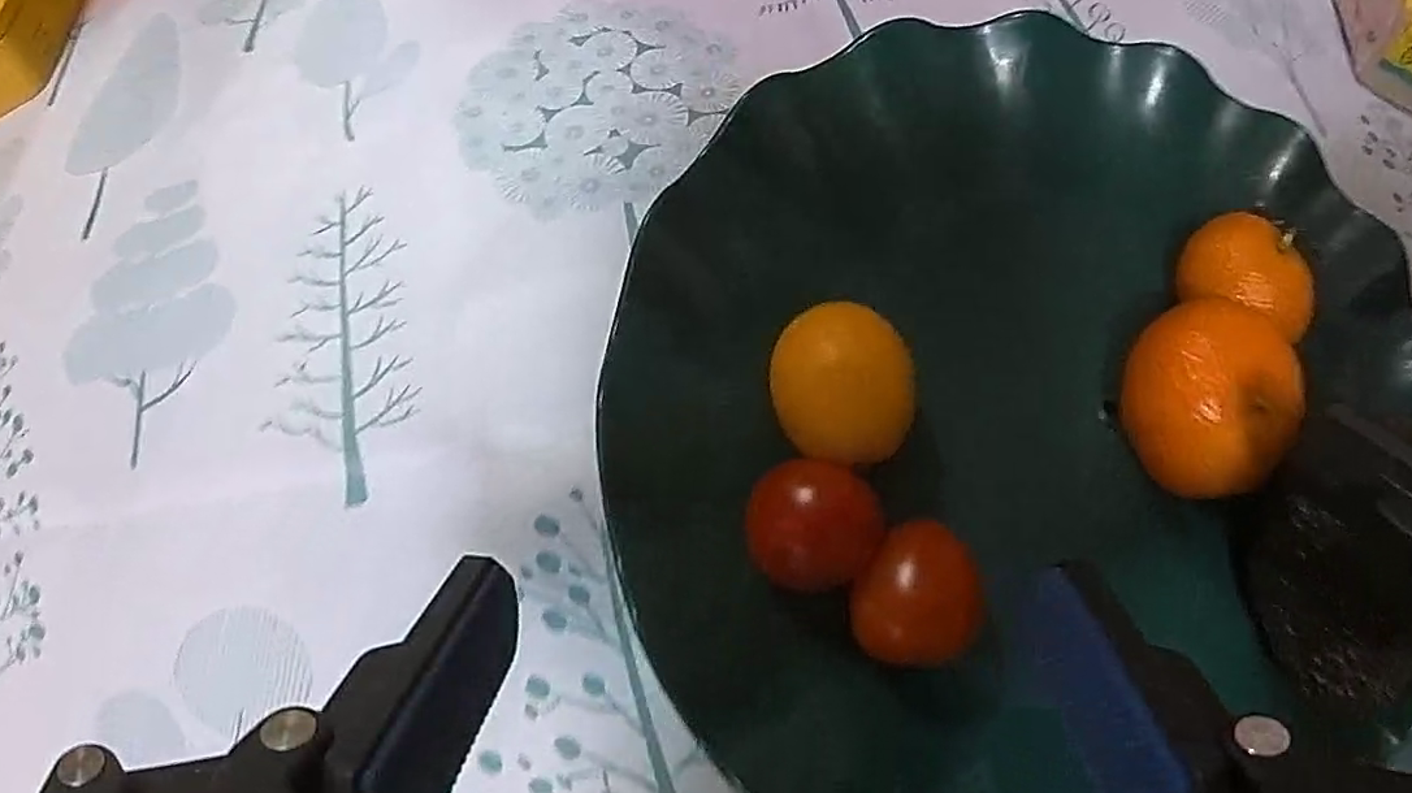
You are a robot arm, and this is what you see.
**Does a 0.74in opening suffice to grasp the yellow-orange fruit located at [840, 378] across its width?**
no

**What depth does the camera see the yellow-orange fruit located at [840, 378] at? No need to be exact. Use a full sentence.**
From the lens, the yellow-orange fruit located at [840, 378] is about 16cm away.

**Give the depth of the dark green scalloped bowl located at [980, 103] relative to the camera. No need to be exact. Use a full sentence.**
The dark green scalloped bowl located at [980, 103] lies at roughly 21cm from the camera.

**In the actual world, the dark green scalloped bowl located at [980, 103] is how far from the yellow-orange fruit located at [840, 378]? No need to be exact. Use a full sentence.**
The real-world distance between the dark green scalloped bowl located at [980, 103] and the yellow-orange fruit located at [840, 378] is approximately 10cm.

